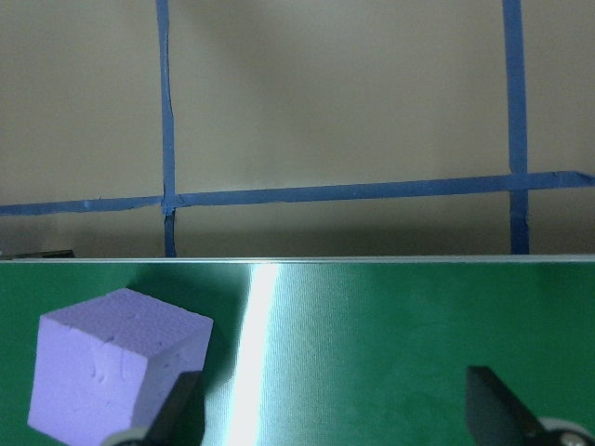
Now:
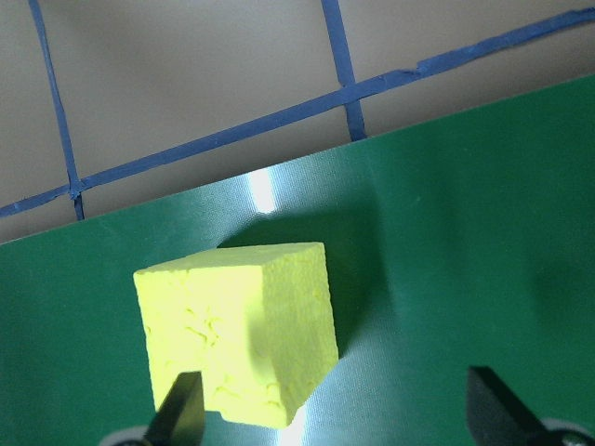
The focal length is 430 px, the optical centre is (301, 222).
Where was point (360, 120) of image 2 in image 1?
[524, 210]
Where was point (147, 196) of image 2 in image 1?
[258, 230]
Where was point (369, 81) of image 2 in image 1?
[542, 175]
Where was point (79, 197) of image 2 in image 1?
[173, 213]
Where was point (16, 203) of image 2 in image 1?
[87, 202]
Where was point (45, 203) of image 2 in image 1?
[126, 210]
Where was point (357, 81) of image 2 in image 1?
[529, 171]
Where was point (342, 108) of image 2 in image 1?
[507, 194]
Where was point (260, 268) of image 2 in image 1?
moved
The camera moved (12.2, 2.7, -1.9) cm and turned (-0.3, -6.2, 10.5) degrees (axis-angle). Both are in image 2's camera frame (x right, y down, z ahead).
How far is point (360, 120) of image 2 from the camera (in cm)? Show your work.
Match in image 1: (524, 210)
Lens distortion: small
With the camera's turn undone = (524, 210) rotated by (0.3, 6.2, -10.5) degrees = (580, 159)
Disparity in x = 580 - 360 = 220 px
Pixels from centre = 580 - 301 = 279 px
Depth = (focal length * move right - pixels from centre * move ahead) / disparity = (430 * 12.2 - 279 * (-1.9)) / 220 = (5246 - (-530.1)) / 220 = 5776.1 / 220 = 26.3 cm
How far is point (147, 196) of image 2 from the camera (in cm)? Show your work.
Match in image 1: (258, 230)
Lens distortion: small
With the camera's turn undone = (258, 230) rotated by (0.3, 6.2, -10.5) degrees = (306, 231)
Disparity in x = 306 - 147 = 159 px
Pixels from centre = 306 - 301 = 5 px
Depth = (focal length * move right - pixels from centre * move ahead) / disparity = (430 * 12.2 - 5 * (-1.9)) / 159 = (5246 - (-9.5)) / 159 = 5255.5 / 159 = 33.1 cm
